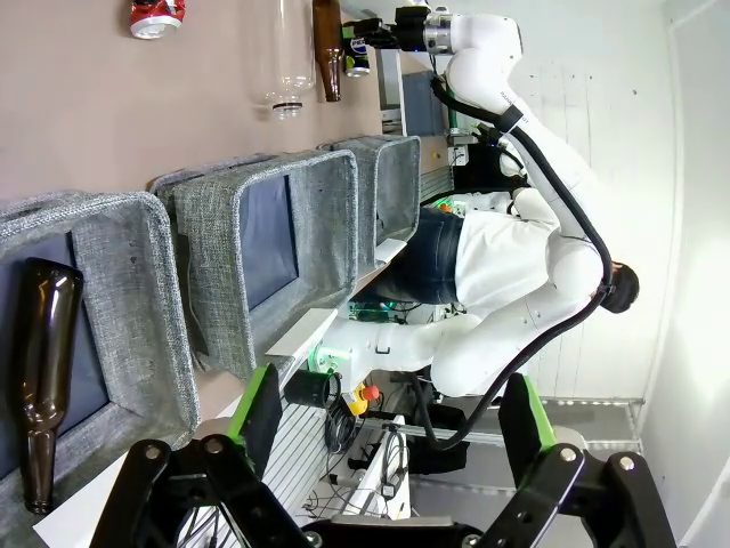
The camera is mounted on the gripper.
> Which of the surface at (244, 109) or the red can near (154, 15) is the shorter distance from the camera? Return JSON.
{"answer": "red can near (154, 15)"}
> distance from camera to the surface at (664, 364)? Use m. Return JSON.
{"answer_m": 3.017}
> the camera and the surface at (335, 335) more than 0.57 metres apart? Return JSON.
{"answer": true}
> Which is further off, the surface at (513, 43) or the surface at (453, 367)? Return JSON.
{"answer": "surface at (453, 367)"}
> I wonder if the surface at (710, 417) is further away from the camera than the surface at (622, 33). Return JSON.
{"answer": false}
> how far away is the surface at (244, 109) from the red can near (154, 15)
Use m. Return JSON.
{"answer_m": 0.209}
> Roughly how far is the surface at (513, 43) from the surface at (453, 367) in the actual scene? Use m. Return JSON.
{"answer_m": 0.636}
